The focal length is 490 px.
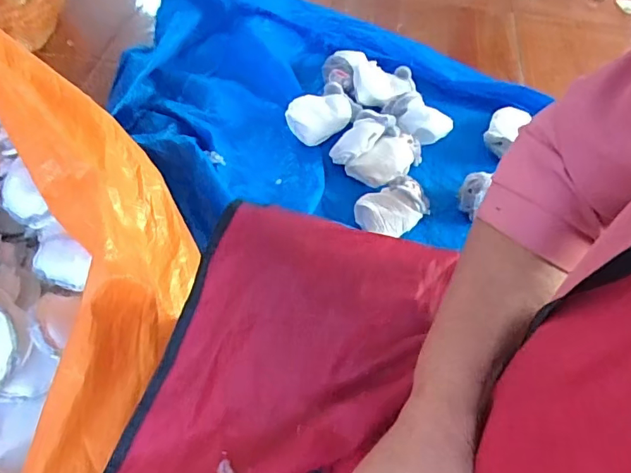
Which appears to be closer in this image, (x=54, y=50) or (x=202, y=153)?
(x=202, y=153)

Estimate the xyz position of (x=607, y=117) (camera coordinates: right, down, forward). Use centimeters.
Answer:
(16.9, -6.9, 28.5)

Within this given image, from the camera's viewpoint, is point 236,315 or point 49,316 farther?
point 49,316

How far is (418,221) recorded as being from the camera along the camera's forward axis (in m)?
1.064

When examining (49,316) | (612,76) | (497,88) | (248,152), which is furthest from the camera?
(497,88)

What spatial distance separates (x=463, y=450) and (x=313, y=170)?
35.55 inches

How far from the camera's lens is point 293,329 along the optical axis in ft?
1.471

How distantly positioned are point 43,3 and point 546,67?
57.76 inches

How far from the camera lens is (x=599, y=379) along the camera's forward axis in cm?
20.7

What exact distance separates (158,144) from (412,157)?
0.578 meters

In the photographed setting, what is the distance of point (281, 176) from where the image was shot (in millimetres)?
1139

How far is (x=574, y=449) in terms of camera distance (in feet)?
0.664

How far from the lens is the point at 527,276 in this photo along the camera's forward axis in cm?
32.7

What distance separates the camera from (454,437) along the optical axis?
0.948 ft

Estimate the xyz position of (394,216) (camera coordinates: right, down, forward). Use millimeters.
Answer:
(166, -42, 1041)

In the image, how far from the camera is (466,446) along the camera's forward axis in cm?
28.7

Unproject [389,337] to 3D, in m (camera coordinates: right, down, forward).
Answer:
(0.065, 0.089, 0.434)

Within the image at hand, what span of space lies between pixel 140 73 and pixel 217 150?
0.317 meters

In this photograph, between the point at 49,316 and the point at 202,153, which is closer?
the point at 49,316

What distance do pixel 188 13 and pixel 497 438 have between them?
4.242 ft

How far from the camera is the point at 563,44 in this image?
1565 mm

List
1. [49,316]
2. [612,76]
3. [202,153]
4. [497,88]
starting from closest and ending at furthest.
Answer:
[612,76], [49,316], [202,153], [497,88]

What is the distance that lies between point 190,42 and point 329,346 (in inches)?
41.57
